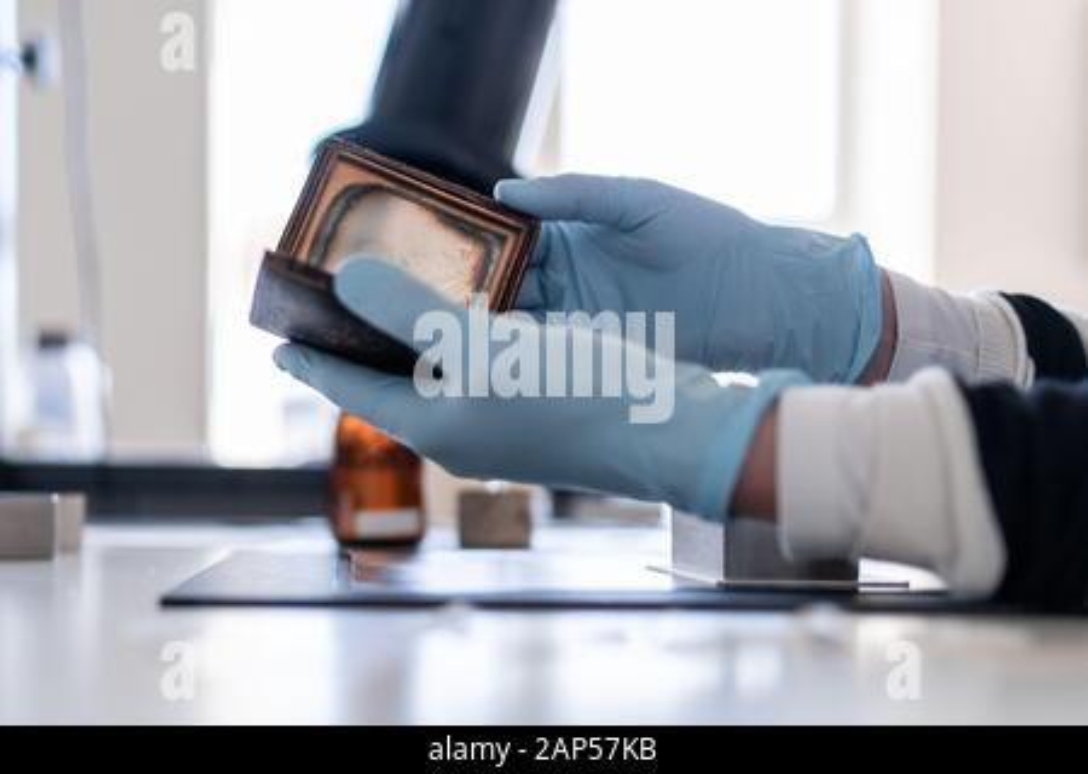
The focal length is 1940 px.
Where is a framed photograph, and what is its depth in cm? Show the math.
Pixel: (395, 235)
Edge pixels: (257, 281), (530, 218)
Apparent size = sqrt((530 - 257)^2 + (281 - 218)^2) = 280 px
True size ≈ 12.6 cm
Depth = focal length * true size / apparent size = 1940 * 12.6 / 280 = 87.3 cm
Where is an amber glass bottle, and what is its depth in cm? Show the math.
Pixel: (375, 489)
Edge pixels: (354, 417), (392, 545)
Apparent size = sqrt((392 - 354)^2 + (545 - 417)^2) = 134 px
True size ≈ 7.8 cm
Depth = focal length * true size / apparent size = 1940 * 7.8 / 134 = 112.9 cm
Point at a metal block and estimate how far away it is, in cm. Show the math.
Pixel: (748, 557)
Edge pixels: (673, 540), (857, 581)
Apparent size = sqrt((857 - 673)^2 + (581 - 540)^2) = 189 px
True size ≈ 8.3 cm
Depth = focal length * true size / apparent size = 1940 * 8.3 / 189 = 85.2 cm
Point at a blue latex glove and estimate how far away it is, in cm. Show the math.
Pixel: (542, 424)
Edge pixels: (276, 351), (741, 458)
Apparent size = sqrt((741 - 276)^2 + (458 - 351)^2) = 477 px
True size ≈ 19.2 cm
Depth = focal length * true size / apparent size = 1940 * 19.2 / 477 = 78.1 cm
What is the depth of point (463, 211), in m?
0.875
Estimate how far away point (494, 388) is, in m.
0.781
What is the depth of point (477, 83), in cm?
112.2
